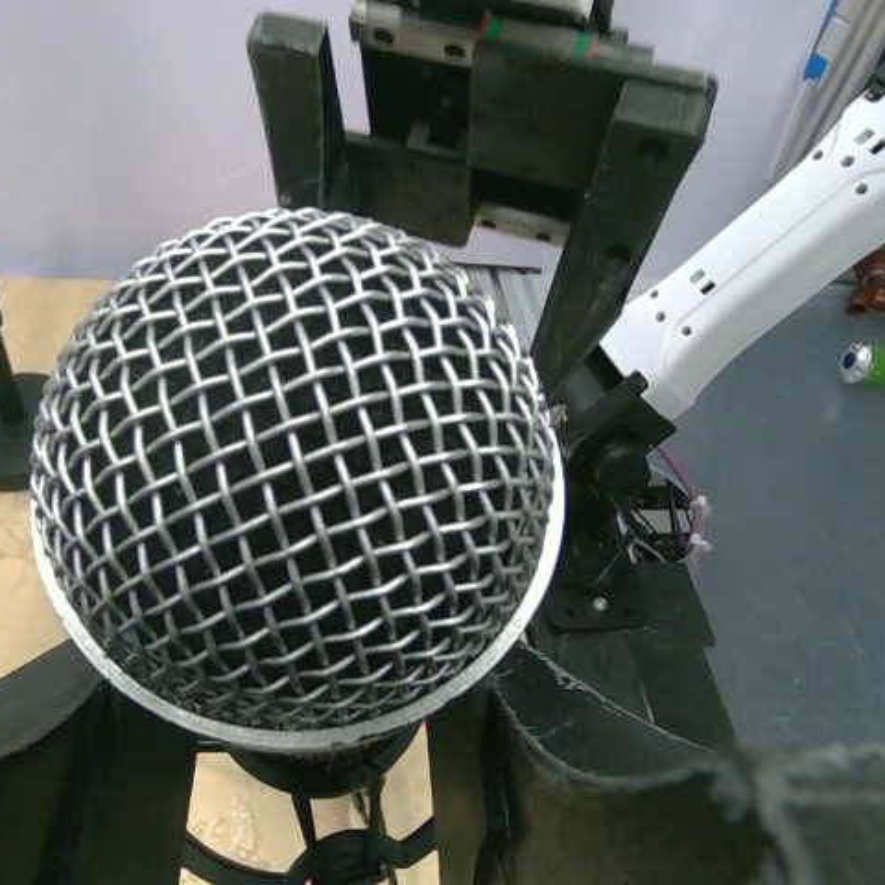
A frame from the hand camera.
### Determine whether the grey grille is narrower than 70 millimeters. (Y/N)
Y

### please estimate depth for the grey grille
73 millimeters

